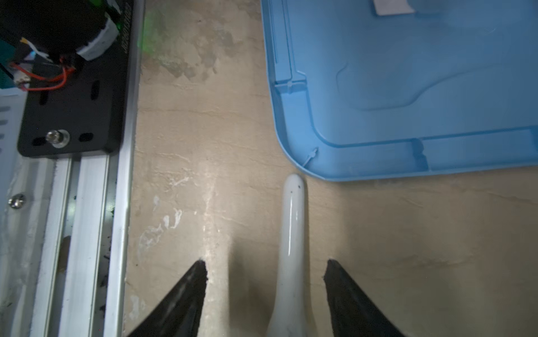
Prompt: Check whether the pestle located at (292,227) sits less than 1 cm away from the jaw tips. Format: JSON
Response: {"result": false}

